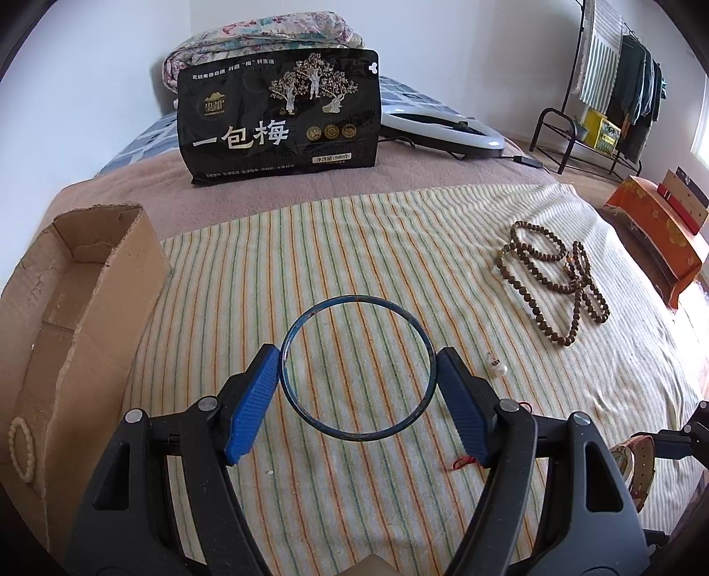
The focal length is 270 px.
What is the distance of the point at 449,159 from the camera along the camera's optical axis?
354mm

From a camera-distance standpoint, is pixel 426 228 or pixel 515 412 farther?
pixel 426 228

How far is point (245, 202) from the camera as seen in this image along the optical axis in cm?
25.3

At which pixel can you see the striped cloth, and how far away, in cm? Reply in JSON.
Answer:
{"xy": [309, 247], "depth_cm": 20.9}

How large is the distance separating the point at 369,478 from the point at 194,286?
0.565 feet

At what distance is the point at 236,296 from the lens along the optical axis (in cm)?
17.5

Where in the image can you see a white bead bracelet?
(19, 448)

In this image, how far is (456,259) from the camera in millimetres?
209

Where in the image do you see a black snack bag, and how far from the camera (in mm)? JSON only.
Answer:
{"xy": [283, 119], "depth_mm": 258}

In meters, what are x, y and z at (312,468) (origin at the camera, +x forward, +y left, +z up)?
(0.110, 0.021, -0.093)

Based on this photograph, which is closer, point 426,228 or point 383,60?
point 426,228

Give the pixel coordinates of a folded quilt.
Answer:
[265,35]

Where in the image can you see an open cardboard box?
(89, 288)

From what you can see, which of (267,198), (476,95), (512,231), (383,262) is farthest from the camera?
(476,95)

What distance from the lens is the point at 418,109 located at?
0.489 m

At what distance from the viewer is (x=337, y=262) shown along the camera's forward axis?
200 millimetres

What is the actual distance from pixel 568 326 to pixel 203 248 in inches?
12.23

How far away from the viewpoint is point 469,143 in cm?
33.7

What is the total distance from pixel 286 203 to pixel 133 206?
14.6 centimetres

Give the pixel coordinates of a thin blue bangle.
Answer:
(354, 298)

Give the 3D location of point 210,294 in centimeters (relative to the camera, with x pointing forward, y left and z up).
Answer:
(17.5, 10.3, -1.1)

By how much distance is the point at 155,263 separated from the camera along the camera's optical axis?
0.160 meters

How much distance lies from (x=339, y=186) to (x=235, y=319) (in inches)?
7.14
